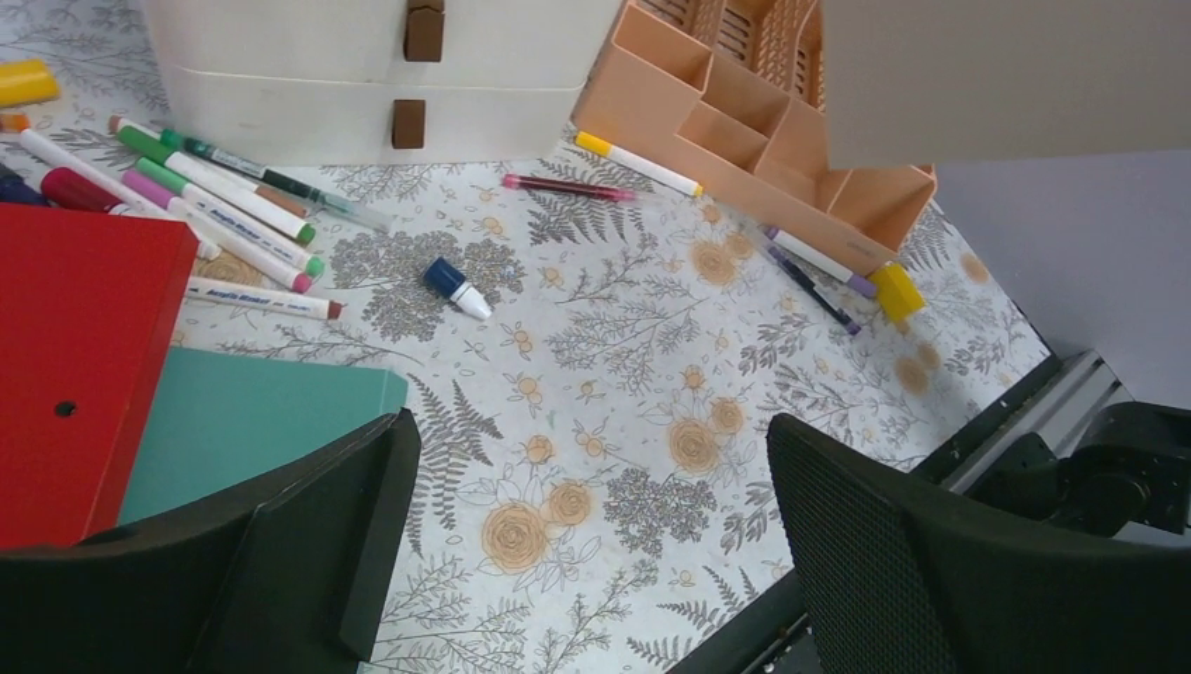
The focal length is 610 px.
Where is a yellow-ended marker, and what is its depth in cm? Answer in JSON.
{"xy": [597, 146], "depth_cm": 52.3}
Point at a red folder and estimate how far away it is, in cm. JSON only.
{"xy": [93, 267], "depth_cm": 30.7}
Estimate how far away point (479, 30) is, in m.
0.363
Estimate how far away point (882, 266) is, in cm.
57.8
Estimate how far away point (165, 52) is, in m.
0.322
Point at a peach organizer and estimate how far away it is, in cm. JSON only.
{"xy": [688, 97], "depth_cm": 48.4}
